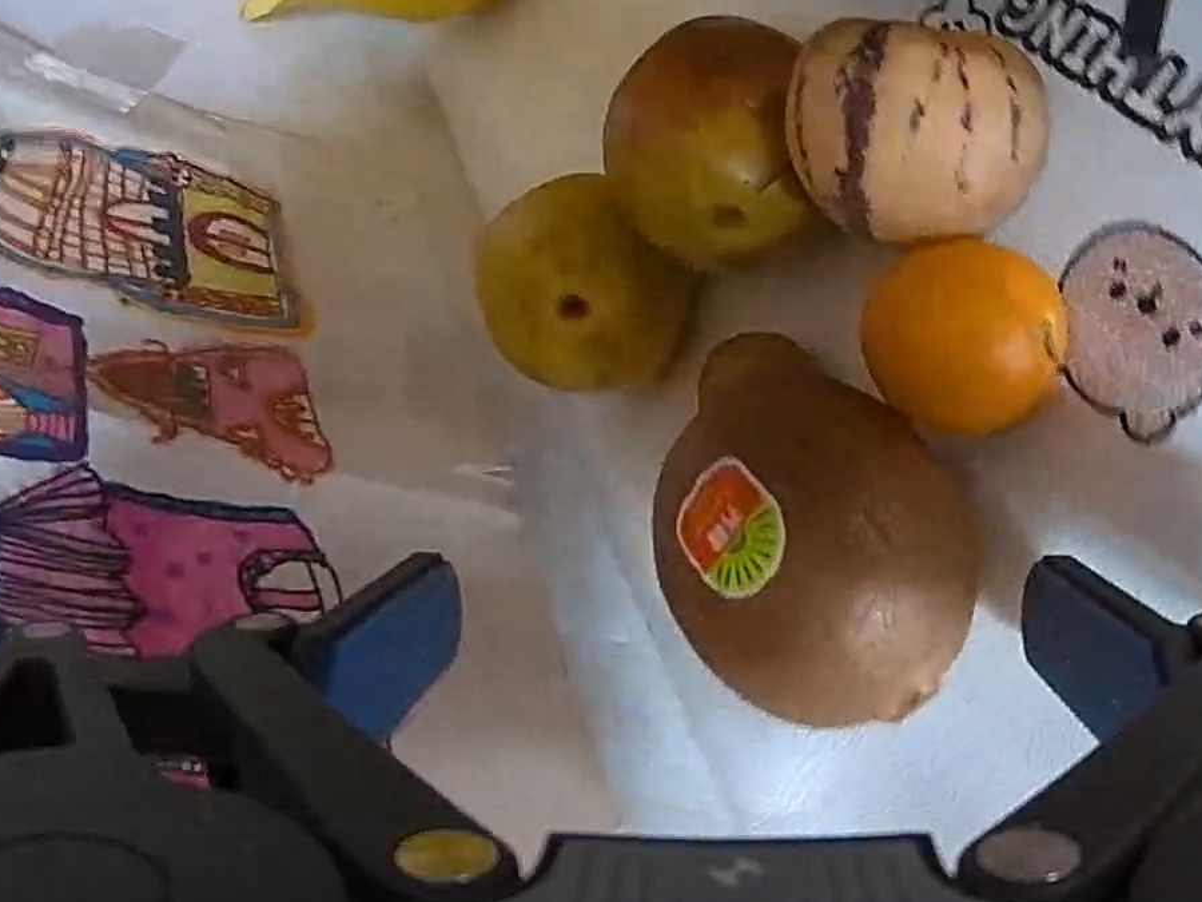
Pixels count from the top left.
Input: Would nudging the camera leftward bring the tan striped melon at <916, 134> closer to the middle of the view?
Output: No.
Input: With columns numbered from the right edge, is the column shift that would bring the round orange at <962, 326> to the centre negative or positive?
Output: Positive.
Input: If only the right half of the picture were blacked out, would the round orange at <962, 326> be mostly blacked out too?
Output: Yes.
